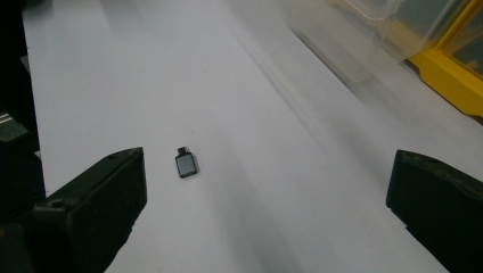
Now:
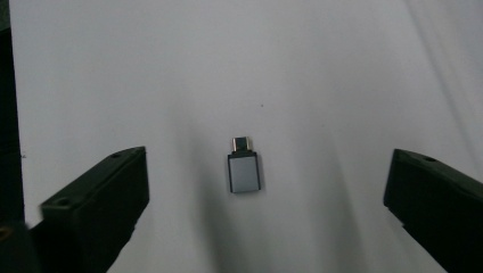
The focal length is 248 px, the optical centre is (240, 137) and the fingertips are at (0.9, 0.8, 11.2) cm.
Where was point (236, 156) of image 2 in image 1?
[180, 156]
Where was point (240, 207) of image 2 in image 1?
[187, 187]
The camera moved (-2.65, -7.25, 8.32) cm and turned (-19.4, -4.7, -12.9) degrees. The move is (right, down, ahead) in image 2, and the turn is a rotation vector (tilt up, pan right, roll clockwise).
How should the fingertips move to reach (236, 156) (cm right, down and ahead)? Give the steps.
Same point in image 1: (180, 156)
Lens distortion: small
Corrected for the turn = (180, 156) rotated by (19.4, 4.7, 12.9) degrees = (206, 59)
Disparity in y = 59 − 156 = -97 px
Pixels from centre = 59 − 137 = -78 px
Depth = (focal length × move down − pixels from centre × move ahead) / disparity = (248 × (-7.25) − (-78) × 8.32) / (-97) = (-1798 − (-648.96)) / (-97) = -1149.04 / (-97) = 11.8 cm
Right of the camera = (x − centre x) × depth / focal length = (236 − 240) × 11.8 / 248 = -0.2 cm
Down from the camera = (y − centre y) × depth / focal length = (156 − 137) × 11.8 / 248 = 0.9 cm
Offset = (right, down, depth) − fingertips = (-0.2, 0.9, 11.8) − (0.9, 0.8, 11.2) = (-1.1, 0.1, 0.6) cm
Would closing now pinch that exact spot? maybe
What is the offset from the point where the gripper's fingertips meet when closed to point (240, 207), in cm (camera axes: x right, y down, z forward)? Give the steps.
Same point in image 1: (187, 187)
Lens distortion: small
Corrected for the turn = (187, 187) rotated by (19.4, 4.7, 12.9) degrees = (208, 92)
Disparity in y = 92 − 207 = -115 px
Pixels from centre = 92 − 137 = -45 px
Depth = (focal length × move down − pixels from centre × move ahead) / disparity = (248 × (-7.25) − (-45) × 8.32) / (-115) = (-1798 − (-374.4)) / (-115) = -1423.6 / (-115) = 12.4 cm
Right of the camera = (x − centre x) × depth / focal length = (240 − 240) × 12.4 / 248 = 0.0 cm
Down from the camera = (y − centre y) × depth / focal length = (207 − 137) × 12.4 / 248 = 3.5 cm
Offset = (right, down, depth) − fingertips = (0.0, 3.5, 12.4) − (0.9, 0.8, 11.2) = (-0.9, 2.7, 1.2) cm
Would closing now pinch that exact spot? no
